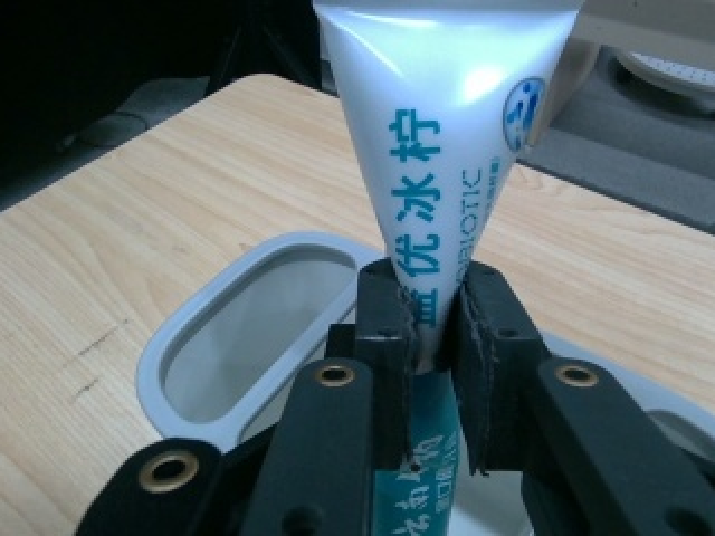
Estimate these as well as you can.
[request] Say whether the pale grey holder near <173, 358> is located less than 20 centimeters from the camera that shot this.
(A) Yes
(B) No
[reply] (A) Yes
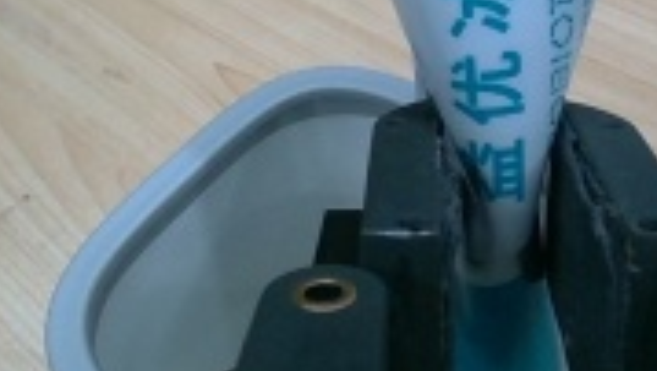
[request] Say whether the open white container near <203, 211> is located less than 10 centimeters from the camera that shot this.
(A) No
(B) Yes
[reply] (A) No
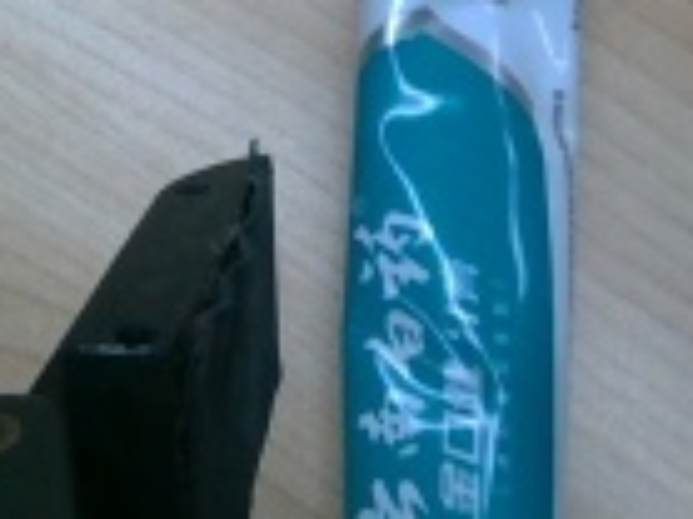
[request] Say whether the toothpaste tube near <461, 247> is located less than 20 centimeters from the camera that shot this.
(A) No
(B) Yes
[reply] (B) Yes
